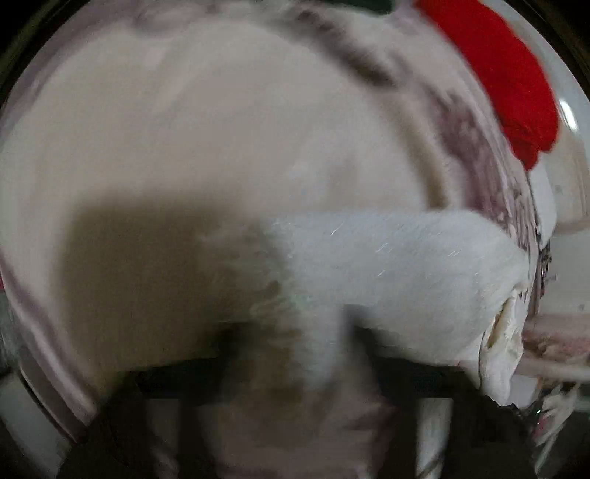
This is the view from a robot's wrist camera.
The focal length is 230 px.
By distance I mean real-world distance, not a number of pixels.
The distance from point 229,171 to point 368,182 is 0.095 m.
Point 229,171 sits 0.115 m from the camera.
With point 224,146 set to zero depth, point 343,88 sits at 0.030 m.
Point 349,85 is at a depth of 0.145 m.
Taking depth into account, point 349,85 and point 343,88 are 0.010 m apart.
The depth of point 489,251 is 0.139 m.
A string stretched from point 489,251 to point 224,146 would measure 0.213 m.
